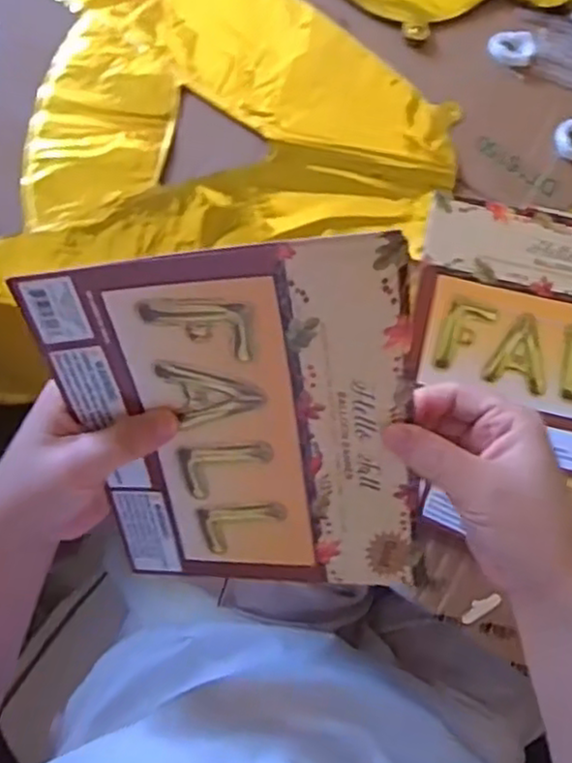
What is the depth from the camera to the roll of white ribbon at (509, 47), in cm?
50.3
